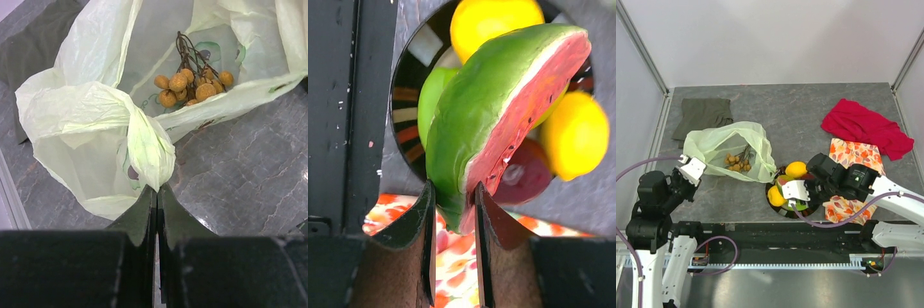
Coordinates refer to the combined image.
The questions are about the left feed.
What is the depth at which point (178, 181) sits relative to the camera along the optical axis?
0.38 m

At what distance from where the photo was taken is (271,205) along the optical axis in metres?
0.33

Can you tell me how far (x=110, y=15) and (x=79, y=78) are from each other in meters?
0.06

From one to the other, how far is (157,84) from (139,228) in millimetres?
297

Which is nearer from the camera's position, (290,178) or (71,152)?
(71,152)

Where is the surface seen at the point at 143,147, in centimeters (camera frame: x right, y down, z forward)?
(-0.5, -0.3, 13.2)

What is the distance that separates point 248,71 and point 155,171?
27.6cm

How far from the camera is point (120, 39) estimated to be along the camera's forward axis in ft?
0.73

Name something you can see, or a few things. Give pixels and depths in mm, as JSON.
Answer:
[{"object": "bunched bag handle", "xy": [149, 150], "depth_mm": 132}]

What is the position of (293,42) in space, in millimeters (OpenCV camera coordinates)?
(141, -113, 248)

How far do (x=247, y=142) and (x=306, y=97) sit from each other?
10.2 centimetres

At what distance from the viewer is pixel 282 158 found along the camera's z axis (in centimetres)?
33.7

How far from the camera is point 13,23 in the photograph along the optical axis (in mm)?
582

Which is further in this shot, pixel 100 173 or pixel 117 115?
pixel 100 173

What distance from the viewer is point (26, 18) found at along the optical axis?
572 millimetres

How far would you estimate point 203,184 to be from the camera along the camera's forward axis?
36.4 centimetres

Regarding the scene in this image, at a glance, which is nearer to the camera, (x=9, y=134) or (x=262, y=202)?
(x=262, y=202)

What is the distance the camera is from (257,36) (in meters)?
0.32
